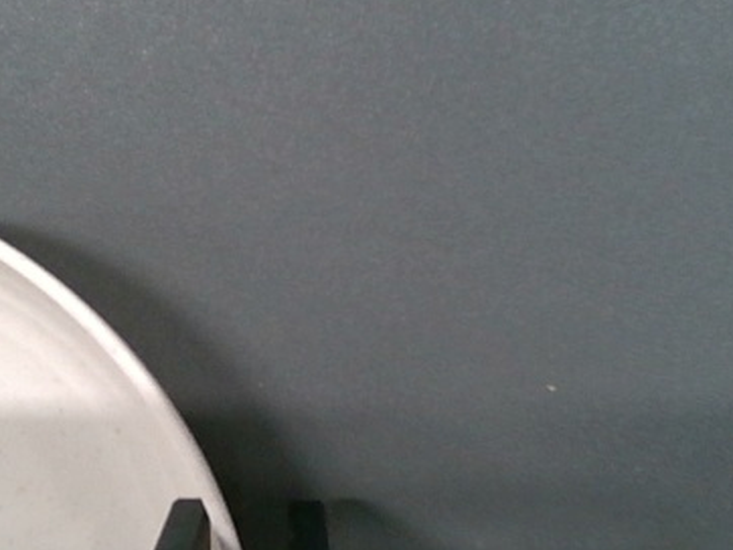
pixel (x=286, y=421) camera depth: 0.17 m
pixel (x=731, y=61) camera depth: 0.15 m
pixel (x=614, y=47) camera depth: 0.15 m
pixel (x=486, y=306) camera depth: 0.16 m
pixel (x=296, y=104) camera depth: 0.16 m
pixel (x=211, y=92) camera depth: 0.16 m
